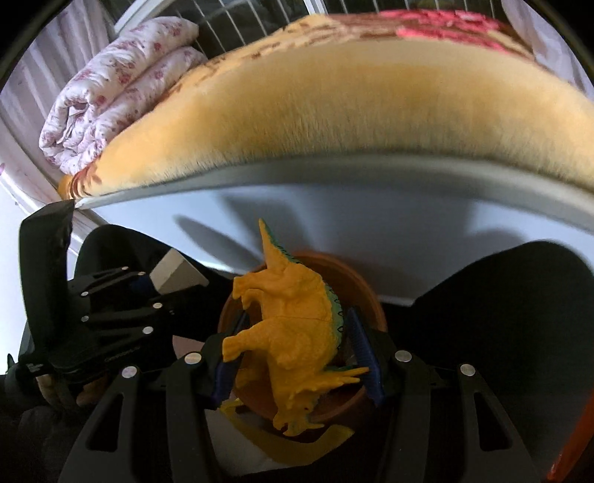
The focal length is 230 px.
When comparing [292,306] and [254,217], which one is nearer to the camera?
[292,306]

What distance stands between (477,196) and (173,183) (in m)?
0.288

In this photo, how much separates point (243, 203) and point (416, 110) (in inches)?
8.88

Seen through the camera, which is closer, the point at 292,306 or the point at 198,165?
the point at 292,306

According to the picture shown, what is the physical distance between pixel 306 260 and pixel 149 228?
1.427 ft

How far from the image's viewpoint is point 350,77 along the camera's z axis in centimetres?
9.0

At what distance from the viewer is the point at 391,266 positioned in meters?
0.301

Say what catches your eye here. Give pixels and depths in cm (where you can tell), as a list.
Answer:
- yellow toy dinosaur [293, 334]: 8.3 cm
- block [178, 275]: 16.1 cm
- folded floral quilt [119, 82]

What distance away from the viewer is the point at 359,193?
19.6cm

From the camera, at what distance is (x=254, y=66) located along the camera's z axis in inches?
4.96

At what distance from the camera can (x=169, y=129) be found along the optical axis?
6.14 inches

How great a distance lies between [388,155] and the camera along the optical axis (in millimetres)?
118

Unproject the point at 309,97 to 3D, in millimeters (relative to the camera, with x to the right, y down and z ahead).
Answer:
(6, -88, 103)

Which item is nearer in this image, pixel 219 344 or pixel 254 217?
pixel 219 344

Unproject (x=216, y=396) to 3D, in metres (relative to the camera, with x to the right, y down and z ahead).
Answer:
(-0.028, 0.047, 0.063)

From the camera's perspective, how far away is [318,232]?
283 millimetres

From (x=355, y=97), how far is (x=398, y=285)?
1.044 ft

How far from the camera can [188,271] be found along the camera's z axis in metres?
0.167
